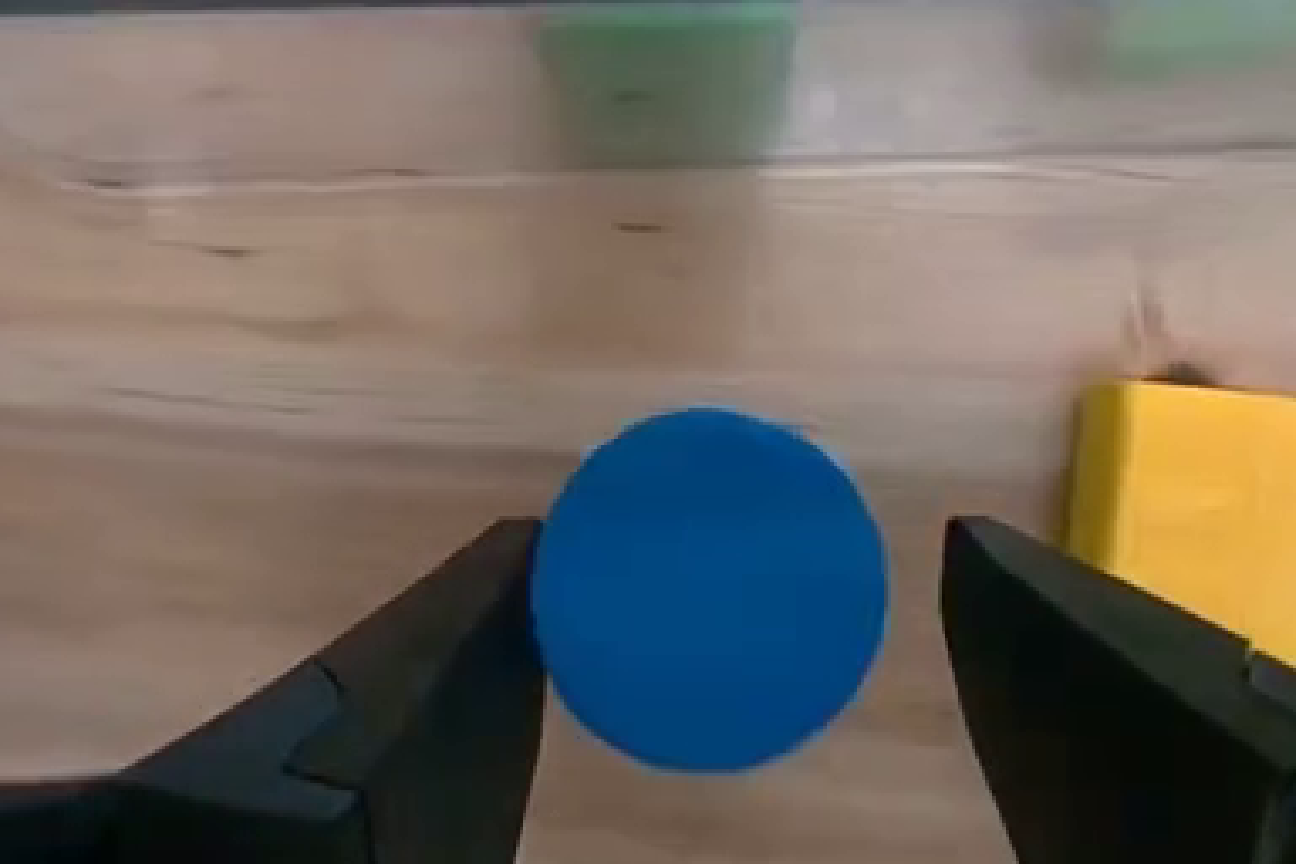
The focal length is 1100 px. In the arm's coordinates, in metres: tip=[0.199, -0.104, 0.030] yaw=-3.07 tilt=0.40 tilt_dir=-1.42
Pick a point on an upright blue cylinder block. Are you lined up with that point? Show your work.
Upright blue cylinder block: at (710, 592)
Spot straight below the gripper: (763, 562)
Error right in the picture ~ -0.006 m
Error up in the picture ~ -0.001 m
Picture right, in the arm's axes = (cos(yaw), sin(yaw)) = (cos(-3.07), sin(-3.07)) = (-0.997, -0.072)
Picture up, in the arm's axes = (-sin(yaw), cos(yaw)) = (0.072, -0.997)
Move = error right * picture right + error up * picture up = -0.006 * (-0.997, -0.072) + (-0.001) * (0.072, -0.997) = (0.006, 0.001) m
New position = tip + move = (0.199, -0.104) + (0.006, 0.001) = (0.205, -0.103) m
Distance to move = sqrt(0.006**2 + 0.001**2) = 0.006 m
Lined up (within 0.02 m)? 0.006 < 0.02, so yes
